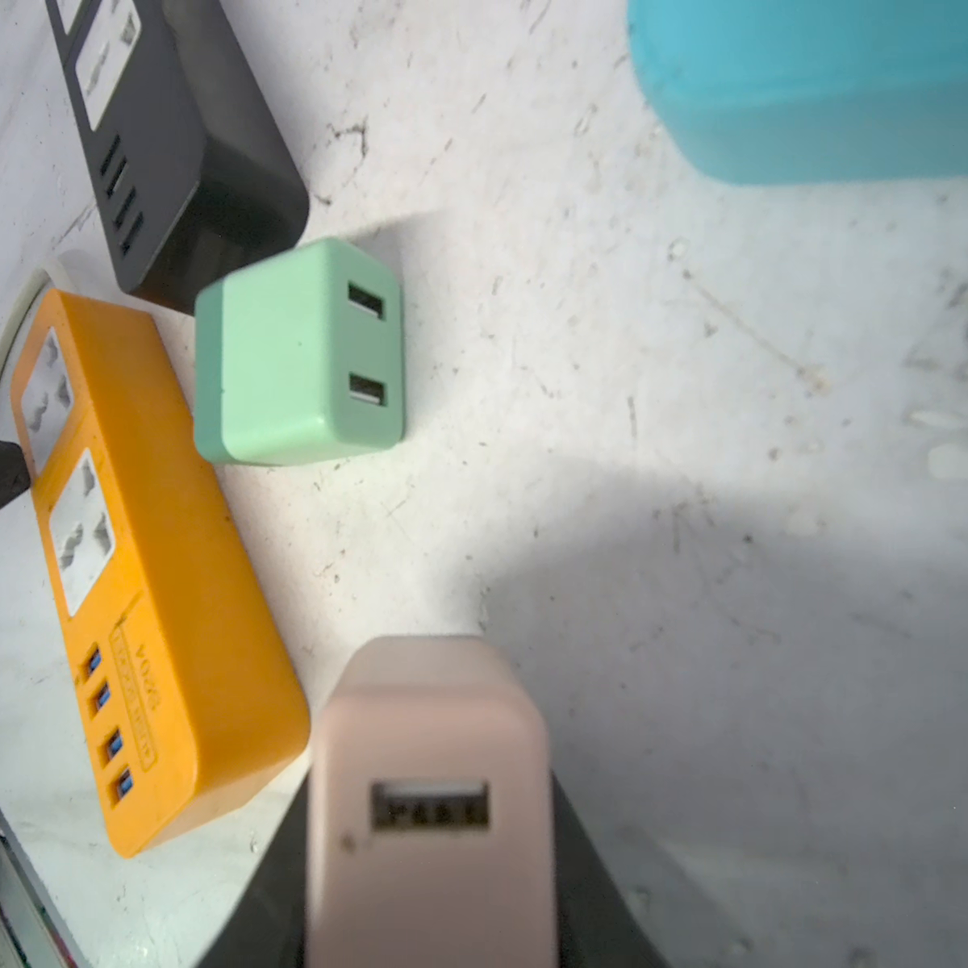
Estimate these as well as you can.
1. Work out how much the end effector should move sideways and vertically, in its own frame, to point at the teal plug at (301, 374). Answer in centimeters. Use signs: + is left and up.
[+2.3, +5.4]
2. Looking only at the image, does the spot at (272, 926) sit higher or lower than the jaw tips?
Lower.
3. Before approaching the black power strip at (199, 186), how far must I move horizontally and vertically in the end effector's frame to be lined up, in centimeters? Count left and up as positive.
[+5.1, +8.5]
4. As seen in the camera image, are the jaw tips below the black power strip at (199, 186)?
Yep.
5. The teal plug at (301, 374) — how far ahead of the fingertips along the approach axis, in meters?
0.044
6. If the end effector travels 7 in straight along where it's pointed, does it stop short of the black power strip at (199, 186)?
Nope.
